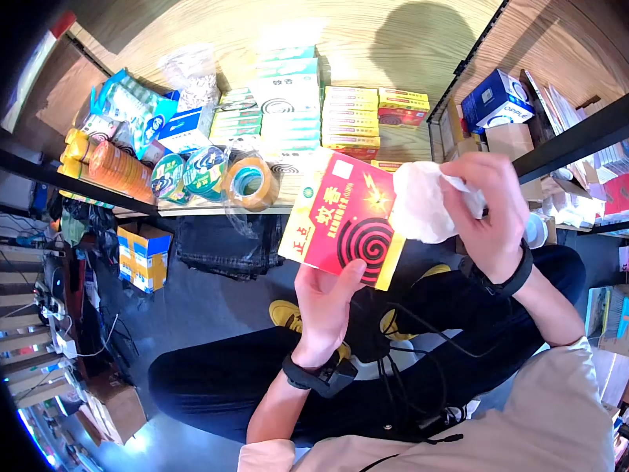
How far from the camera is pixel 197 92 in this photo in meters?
0.461

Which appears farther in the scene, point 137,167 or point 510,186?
point 137,167

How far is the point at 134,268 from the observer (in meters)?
0.725

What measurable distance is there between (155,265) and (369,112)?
831 millimetres

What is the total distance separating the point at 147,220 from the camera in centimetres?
80.8

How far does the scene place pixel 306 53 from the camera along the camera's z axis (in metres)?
0.388

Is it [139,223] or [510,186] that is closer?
[510,186]

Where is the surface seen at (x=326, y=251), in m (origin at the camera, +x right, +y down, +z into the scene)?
(0.014, 0.017, 0.271)

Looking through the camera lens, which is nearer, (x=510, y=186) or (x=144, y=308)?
(x=510, y=186)

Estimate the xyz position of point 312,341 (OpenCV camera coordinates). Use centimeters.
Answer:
(-0.5, 12.3, 26.7)

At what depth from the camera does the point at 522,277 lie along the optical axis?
198 mm

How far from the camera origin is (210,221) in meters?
0.778

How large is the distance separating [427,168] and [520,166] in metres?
0.181

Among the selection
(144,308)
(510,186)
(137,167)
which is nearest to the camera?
(510,186)

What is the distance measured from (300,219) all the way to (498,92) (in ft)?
1.736

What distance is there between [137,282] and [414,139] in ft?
3.542

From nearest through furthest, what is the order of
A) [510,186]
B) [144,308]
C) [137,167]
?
[510,186] < [137,167] < [144,308]

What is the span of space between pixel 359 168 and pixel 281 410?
0.348 m

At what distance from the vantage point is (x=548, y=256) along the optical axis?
251 millimetres

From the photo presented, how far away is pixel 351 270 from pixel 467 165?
160 mm

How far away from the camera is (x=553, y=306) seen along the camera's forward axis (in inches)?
7.20

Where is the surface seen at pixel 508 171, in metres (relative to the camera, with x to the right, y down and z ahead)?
(0.152, -0.056, 0.143)

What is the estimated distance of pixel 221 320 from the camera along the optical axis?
768 millimetres
